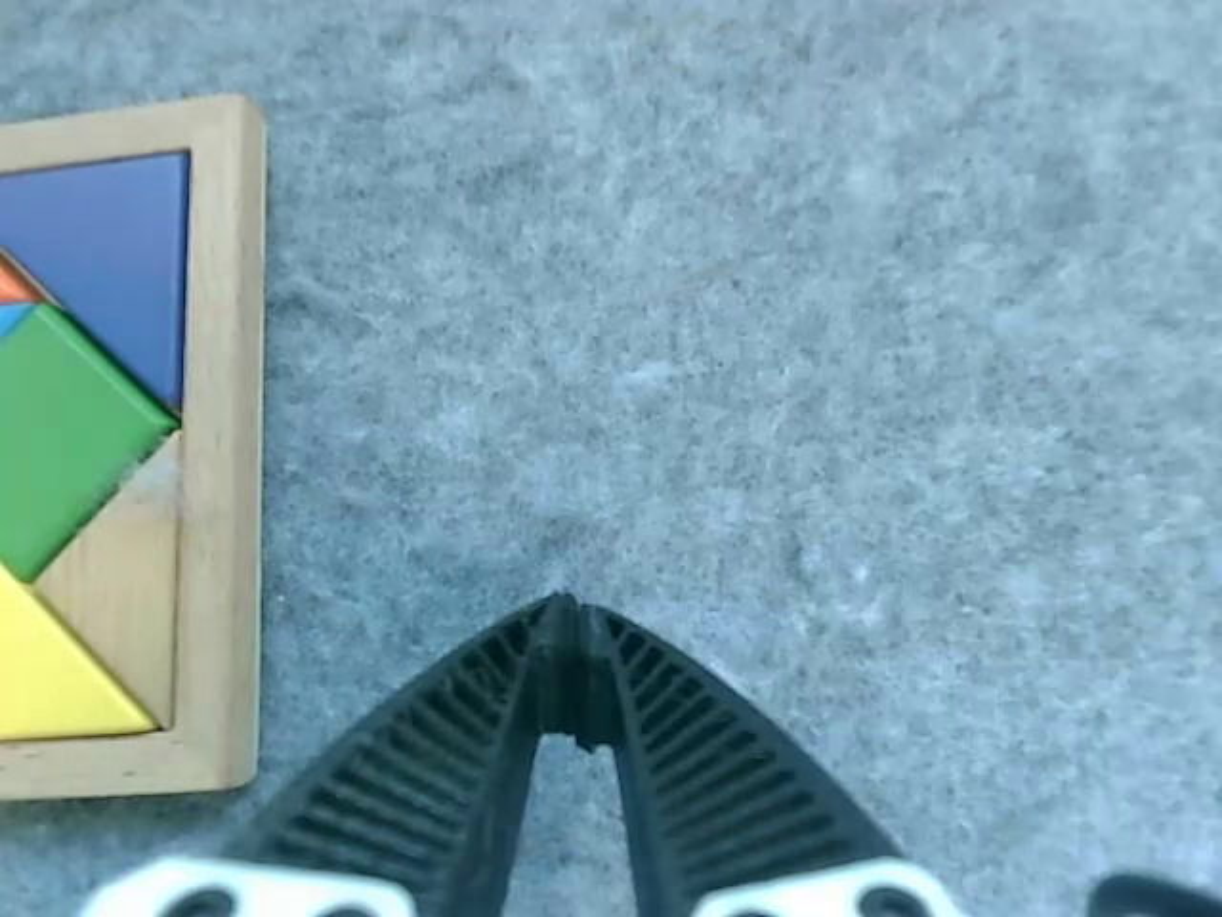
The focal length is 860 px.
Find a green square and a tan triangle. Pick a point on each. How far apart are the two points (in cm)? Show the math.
Green square: pixel (79, 425), depth ≈ 14.6 cm
Tan triangle: pixel (111, 583), depth ≈ 14.2 cm
Offset across the image ≈ 2.7 cm
Depth offset = 14.6 − 14.2 = 0.4 cm
Distance = √(offset across the image² + depth offset²) = √(2.7² + 0.4²) = 2.7 cm
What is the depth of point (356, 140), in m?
0.16
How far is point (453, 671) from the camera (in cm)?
10.3
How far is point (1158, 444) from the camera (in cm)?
13.6
